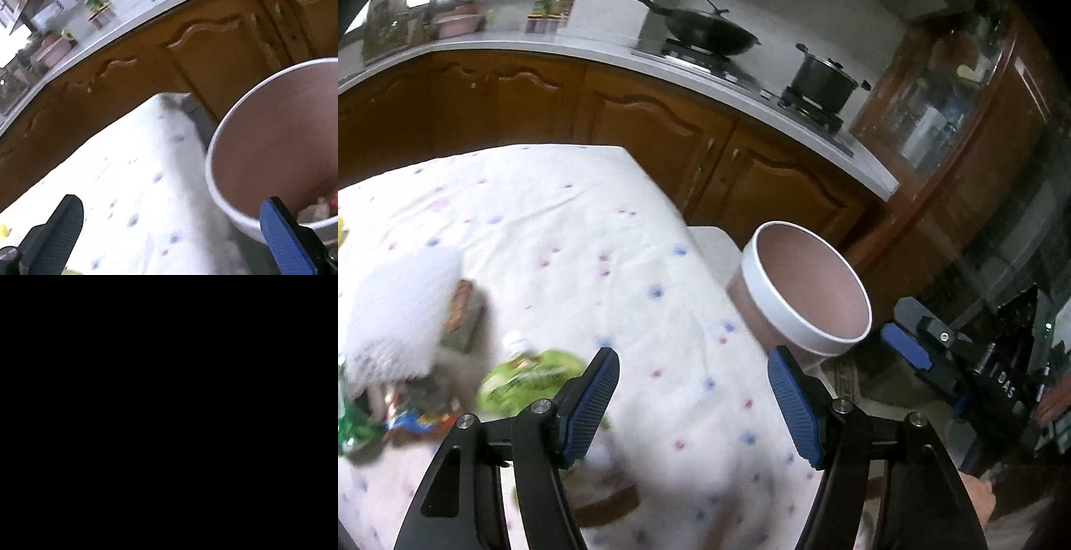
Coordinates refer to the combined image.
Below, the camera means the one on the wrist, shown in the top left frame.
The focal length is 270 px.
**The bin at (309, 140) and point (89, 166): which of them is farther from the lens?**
point (89, 166)

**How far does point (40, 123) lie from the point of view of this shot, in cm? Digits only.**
151.0

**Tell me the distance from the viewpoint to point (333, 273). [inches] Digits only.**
2.6

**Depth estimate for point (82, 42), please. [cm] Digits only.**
158.8

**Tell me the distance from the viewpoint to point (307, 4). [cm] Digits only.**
53.1

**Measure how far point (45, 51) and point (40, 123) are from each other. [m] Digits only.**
0.694

